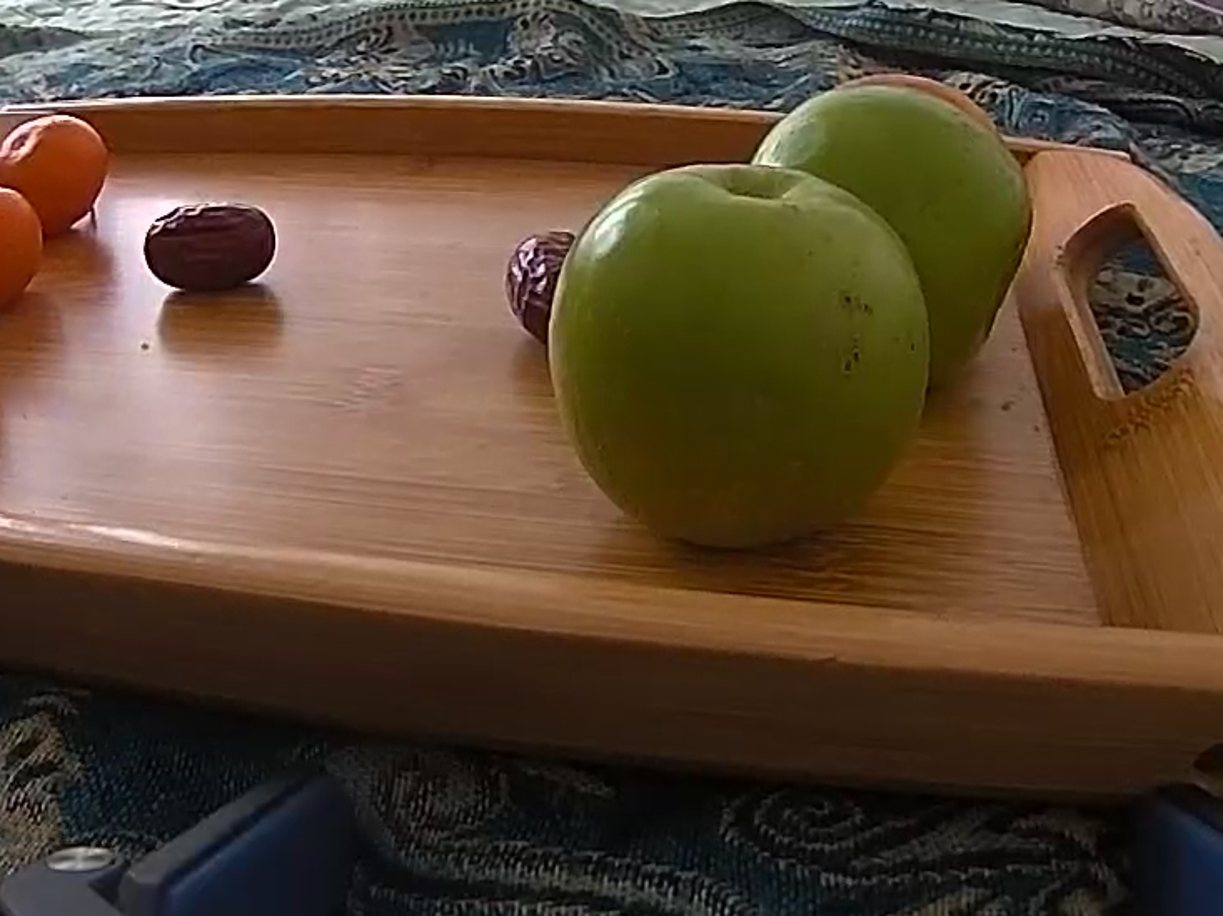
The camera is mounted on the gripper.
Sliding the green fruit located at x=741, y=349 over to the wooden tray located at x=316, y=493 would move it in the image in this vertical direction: down.
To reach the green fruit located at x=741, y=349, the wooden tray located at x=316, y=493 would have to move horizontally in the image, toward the right.
